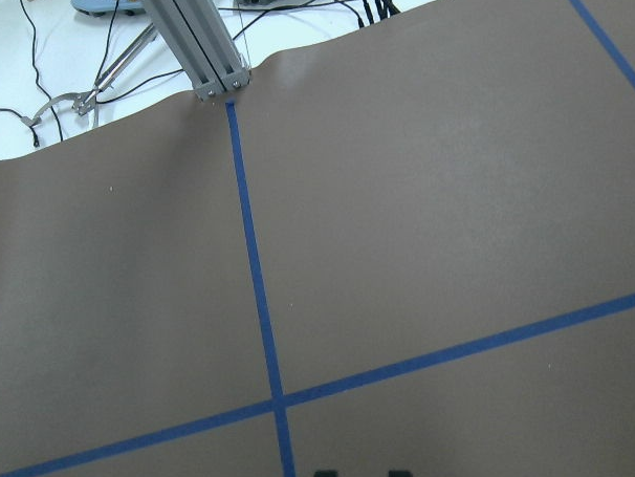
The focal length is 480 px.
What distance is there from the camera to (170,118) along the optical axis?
60.5 centimetres

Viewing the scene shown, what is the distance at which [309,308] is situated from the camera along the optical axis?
438mm

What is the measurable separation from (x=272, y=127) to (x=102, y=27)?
0.60 m

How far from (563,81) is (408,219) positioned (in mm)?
213

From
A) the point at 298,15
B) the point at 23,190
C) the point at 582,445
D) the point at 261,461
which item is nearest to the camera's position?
the point at 582,445

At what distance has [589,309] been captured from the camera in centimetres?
37.5

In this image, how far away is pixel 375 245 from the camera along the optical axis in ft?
1.48

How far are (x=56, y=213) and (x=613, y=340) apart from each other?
1.937ft

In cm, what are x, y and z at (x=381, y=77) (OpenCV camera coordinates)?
(7.3, -18.2, 54.4)

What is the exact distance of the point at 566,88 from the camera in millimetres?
473

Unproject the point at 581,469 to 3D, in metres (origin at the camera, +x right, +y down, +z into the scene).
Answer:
(0.181, 0.158, 0.330)

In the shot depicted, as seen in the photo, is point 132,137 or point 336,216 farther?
point 132,137

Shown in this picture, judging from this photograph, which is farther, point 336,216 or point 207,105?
point 207,105

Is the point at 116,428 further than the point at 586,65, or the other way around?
the point at 586,65

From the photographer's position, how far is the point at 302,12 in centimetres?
79.5

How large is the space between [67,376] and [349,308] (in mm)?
286

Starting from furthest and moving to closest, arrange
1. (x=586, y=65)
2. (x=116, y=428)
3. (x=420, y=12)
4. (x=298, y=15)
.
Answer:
(x=298, y=15) → (x=420, y=12) → (x=586, y=65) → (x=116, y=428)

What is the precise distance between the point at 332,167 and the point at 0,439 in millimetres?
417

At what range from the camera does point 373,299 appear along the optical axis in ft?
1.40

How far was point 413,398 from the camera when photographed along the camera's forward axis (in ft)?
1.25

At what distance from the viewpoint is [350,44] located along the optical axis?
22.86 inches

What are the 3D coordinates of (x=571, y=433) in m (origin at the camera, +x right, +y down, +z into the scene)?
(0.180, 0.138, 0.341)

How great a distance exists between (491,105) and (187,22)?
12.91 inches
